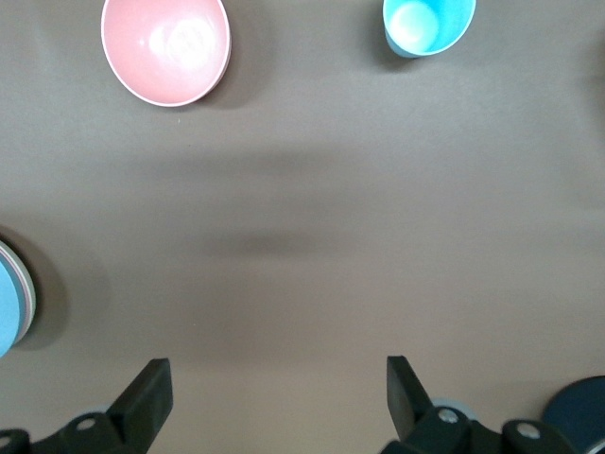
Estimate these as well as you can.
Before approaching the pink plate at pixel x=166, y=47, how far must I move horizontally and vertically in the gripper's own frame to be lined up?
It's 14.1 cm to the left and 23.3 cm up.

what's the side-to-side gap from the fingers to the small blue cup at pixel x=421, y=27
13.6 cm to the right, roughly.

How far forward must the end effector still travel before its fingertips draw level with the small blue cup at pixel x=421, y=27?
24.7 cm along the approach axis.

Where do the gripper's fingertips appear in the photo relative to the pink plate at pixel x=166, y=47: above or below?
The gripper's fingertips appear below the pink plate at pixel x=166, y=47 in the photo.

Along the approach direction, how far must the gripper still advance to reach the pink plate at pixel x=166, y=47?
27.3 cm.

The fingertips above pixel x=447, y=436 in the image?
Yes.

